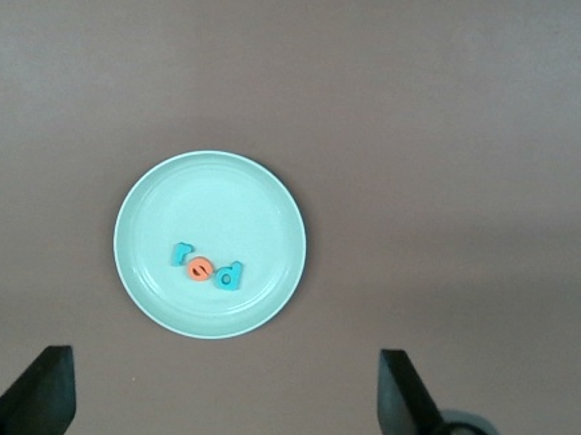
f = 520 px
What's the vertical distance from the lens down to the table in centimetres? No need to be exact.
About 55 centimetres.

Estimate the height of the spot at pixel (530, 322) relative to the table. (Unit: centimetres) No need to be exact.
About 0 centimetres.

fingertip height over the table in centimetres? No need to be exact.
About 39 centimetres.

